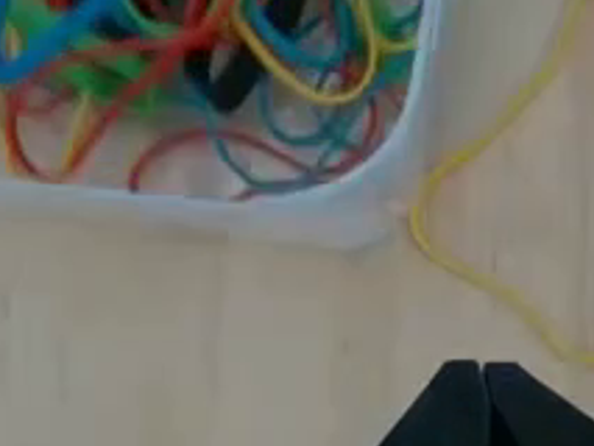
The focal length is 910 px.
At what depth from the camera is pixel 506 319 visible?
234mm

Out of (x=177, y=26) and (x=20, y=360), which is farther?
(x=20, y=360)

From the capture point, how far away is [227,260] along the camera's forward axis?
256 millimetres

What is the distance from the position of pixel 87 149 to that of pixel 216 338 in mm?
68

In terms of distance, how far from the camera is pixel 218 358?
24.9 cm

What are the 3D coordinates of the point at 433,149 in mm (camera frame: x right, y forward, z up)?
(38, 249, 20)

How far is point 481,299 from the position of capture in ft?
0.775

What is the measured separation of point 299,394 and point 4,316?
0.298ft

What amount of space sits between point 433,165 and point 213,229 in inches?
2.54

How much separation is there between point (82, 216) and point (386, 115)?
93 millimetres

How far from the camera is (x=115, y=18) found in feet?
0.808

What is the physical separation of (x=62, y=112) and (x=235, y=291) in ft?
0.251

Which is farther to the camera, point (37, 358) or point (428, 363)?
point (37, 358)

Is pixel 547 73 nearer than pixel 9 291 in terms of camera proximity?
Yes

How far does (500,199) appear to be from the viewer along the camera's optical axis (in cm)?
24.1

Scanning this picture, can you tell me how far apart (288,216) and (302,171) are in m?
0.013

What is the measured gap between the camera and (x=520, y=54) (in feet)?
0.820

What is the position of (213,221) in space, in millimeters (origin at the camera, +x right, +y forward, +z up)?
(-23, 259, 0)

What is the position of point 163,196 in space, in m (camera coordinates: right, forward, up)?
(-0.037, 0.259, 0.007)

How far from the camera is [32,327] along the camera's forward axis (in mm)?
264

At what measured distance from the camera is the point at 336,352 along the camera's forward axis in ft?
0.794
